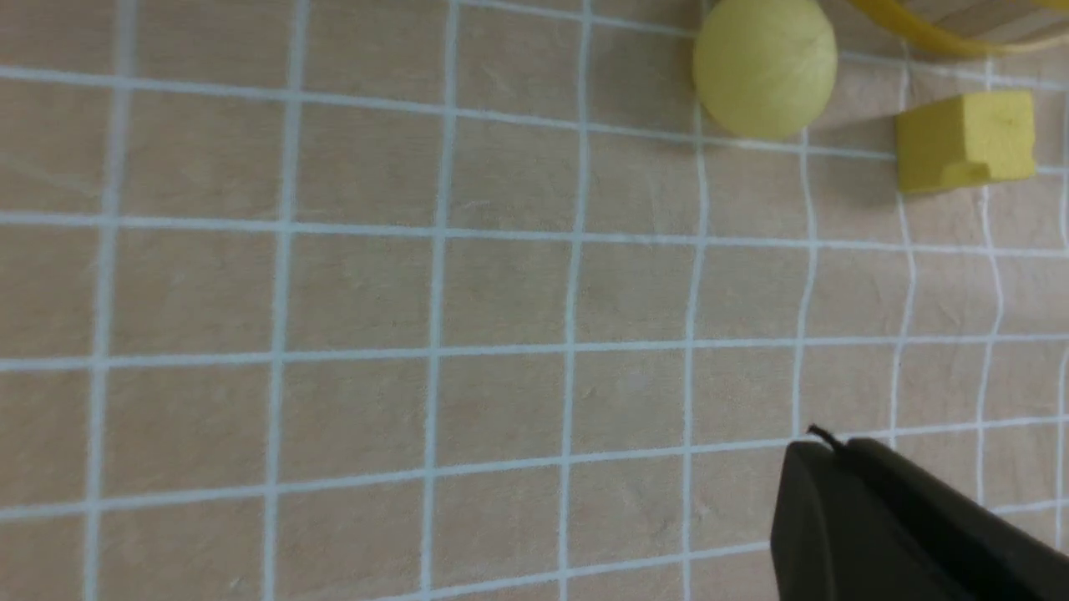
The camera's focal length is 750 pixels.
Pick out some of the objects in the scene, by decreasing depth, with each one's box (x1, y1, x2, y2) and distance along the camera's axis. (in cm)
yellow cube: [896, 90, 1036, 194], 28.5 cm
yellow ball: [693, 0, 838, 139], 25.8 cm

